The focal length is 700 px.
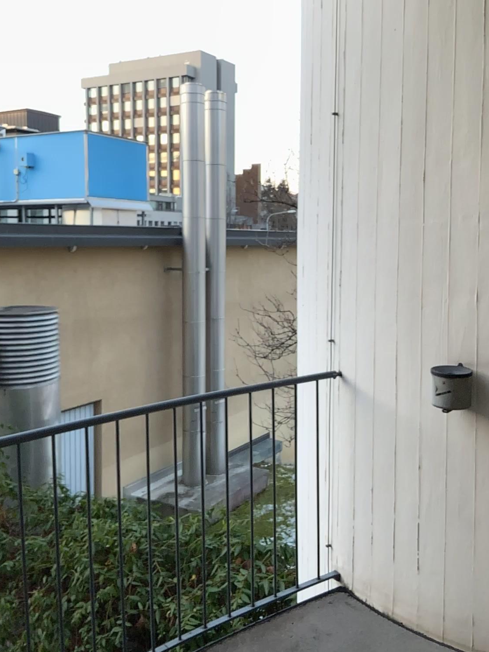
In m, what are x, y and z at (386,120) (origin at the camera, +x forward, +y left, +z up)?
(2.91, -0.60, 0.87)

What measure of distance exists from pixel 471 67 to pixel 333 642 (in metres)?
2.34

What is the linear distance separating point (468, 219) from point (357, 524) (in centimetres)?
147

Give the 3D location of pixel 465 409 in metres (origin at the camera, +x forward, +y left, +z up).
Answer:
(2.73, -0.86, -0.32)

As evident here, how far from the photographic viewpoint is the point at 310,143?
351 cm

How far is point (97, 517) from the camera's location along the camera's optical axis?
2604 mm

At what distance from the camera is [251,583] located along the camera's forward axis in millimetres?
3105

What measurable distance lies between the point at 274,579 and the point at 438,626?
71 cm

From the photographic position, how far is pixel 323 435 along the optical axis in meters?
3.42

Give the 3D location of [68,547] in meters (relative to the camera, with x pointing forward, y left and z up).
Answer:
(2.51, 0.62, -0.77)

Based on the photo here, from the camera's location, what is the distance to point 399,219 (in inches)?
114

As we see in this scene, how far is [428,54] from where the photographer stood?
2719 mm

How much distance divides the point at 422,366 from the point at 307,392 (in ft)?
2.62

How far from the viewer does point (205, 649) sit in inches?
113

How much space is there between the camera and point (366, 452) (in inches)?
124

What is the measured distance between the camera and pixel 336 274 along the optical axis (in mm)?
3314

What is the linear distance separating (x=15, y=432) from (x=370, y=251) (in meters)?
1.63

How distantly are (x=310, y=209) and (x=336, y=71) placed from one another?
0.69 meters
